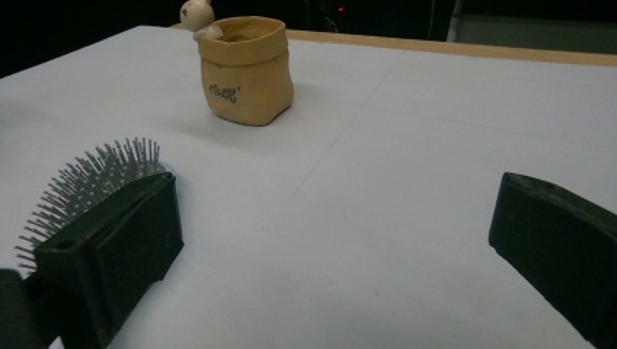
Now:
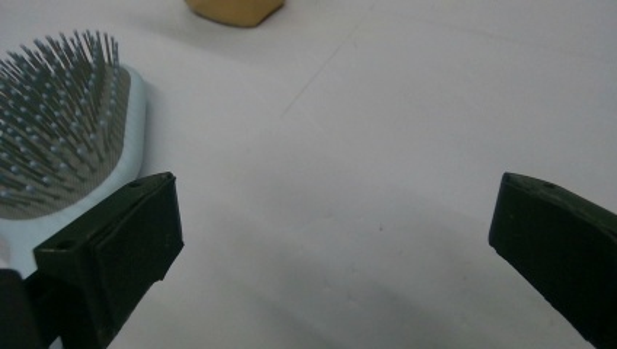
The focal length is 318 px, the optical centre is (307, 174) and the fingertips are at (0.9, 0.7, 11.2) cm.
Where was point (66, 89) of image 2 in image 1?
[110, 181]
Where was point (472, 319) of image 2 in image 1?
out of view
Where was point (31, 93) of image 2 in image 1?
[86, 185]
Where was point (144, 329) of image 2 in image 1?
out of view
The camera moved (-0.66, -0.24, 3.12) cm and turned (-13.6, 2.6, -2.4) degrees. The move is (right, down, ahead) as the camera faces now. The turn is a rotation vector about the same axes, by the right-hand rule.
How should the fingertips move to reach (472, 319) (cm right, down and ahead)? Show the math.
In image 1: out of view, so can't triangulate
Estimated depth ≈ 12.0 cm
Right of the camera = (x - centre x) × depth / focal length = (472 - 307) × 12.0 / 318 = 6.2 cm
Down from the camera = (y - centre y) × depth / focal length = (319 - 174) × 12.0 / 318 = 5.5 cm
Offset = (right, down, depth) - fingertips = (6.2, 5.5, 12.0) - (0.9, 0.7, 11.2) = (5.3, 4.8, 0.8) cm
If I closed now, would that point be between the fingertips? no
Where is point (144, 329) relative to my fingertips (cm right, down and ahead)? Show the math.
In image 1: out of view, so can't triangulate
Estimated depth ≈ 12.0 cm
Right of the camera = (x - centre x) × depth / focal length = (144 - 307) × 12.0 / 318 = -6.2 cm
Down from the camera = (y - centre y) × depth / focal length = (329 - 174) × 12.0 / 318 = 5.8 cm
Offset = (right, down, depth) - fingertips = (-6.2, 5.8, 12.0) - (0.9, 0.7, 11.2) = (-7.1, 5.1, 0.8) cm
If I closed now, would that point be between the fingertips? no
